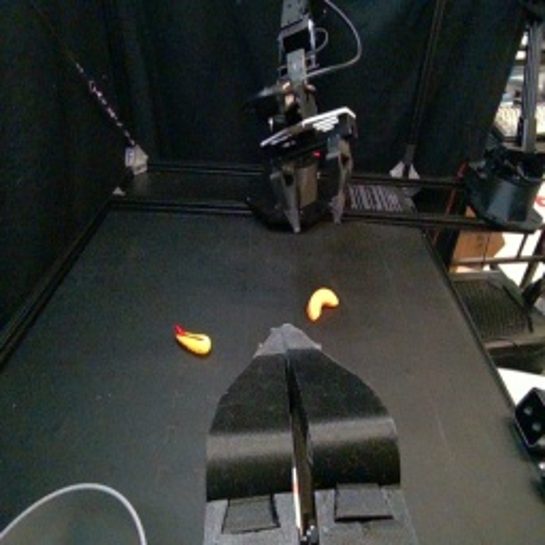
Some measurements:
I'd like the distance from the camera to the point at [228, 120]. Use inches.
36.1
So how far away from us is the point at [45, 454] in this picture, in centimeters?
40.1
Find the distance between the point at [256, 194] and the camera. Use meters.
0.836
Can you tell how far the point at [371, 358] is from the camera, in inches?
19.7
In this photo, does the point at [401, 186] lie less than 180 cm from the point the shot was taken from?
yes
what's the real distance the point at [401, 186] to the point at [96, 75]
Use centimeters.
78.5
